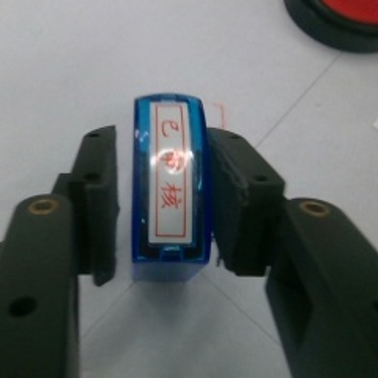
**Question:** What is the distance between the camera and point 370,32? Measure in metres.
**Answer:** about 0.168 metres

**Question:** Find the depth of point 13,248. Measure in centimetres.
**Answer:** about 5.9 centimetres

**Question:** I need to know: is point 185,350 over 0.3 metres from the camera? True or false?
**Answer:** false

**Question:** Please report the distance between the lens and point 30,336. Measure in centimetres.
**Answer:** about 4.4 centimetres

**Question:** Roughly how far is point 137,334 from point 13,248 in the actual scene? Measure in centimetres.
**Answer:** about 7.8 centimetres

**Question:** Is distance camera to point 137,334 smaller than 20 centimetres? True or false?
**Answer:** true

